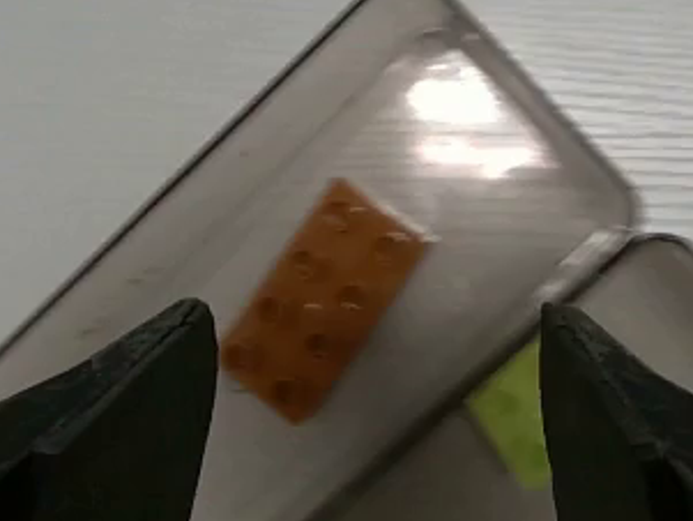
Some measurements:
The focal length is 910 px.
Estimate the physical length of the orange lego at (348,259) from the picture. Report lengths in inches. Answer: Around 2.4 in
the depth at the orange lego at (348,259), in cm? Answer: Around 24.4 cm
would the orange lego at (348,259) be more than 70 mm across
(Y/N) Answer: N
